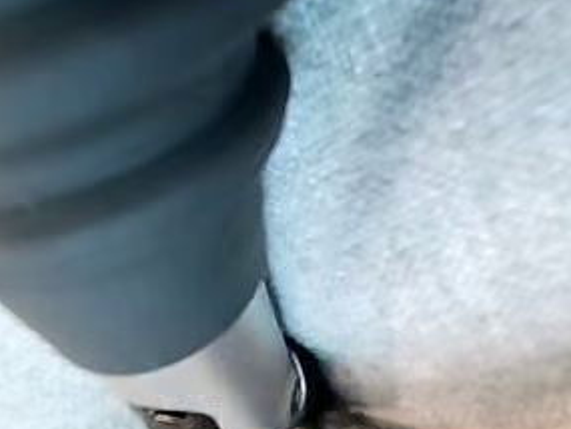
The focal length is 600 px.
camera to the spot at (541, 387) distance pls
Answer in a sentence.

I'd estimate 7.6 centimetres.

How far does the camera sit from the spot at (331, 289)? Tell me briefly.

Around 8.0 centimetres.

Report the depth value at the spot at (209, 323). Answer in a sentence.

That's 7.3 centimetres.

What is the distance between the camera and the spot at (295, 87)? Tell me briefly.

Depth: 6.7 centimetres.

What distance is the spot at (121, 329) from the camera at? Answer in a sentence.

It's roughly 6.9 centimetres from the lens.

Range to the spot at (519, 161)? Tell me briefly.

About 6.6 centimetres.

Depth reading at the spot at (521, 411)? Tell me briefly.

About 7.8 centimetres from the camera.

